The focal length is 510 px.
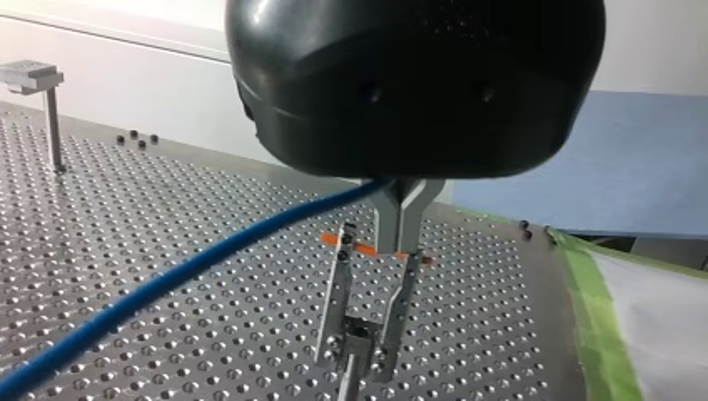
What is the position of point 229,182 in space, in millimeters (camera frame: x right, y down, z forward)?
(-156, -40, 608)

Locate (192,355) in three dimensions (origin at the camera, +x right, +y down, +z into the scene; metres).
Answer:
(-0.114, 0.094, 0.346)

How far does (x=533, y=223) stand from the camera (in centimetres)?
65.6

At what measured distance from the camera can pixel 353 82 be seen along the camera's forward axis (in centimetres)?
8.2

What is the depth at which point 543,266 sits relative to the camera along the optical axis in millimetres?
548

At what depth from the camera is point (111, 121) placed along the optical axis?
1.192 metres

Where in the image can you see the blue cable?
[191,269]

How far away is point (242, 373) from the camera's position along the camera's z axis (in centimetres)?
33.5

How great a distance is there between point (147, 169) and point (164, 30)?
2.087 feet

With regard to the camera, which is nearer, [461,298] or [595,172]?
[461,298]

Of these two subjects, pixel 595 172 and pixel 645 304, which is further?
pixel 595 172

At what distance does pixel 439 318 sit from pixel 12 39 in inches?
48.13

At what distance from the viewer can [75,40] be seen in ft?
3.714

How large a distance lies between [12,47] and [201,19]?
1.510ft

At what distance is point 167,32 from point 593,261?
0.971 m

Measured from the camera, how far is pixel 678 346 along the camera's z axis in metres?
0.461

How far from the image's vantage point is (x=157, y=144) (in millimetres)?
674

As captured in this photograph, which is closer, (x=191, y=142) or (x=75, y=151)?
(x=75, y=151)
